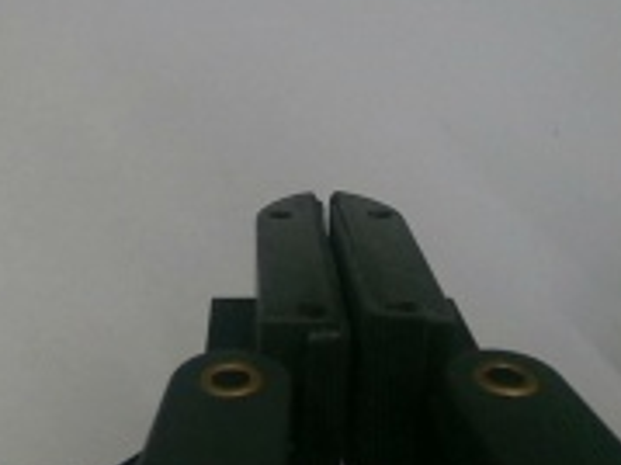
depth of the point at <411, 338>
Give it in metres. 0.08 m
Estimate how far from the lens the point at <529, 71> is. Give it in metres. 0.21 m
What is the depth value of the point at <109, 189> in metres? 0.18 m
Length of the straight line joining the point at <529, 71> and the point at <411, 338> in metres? 0.15 m
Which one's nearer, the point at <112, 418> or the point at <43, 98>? the point at <112, 418>
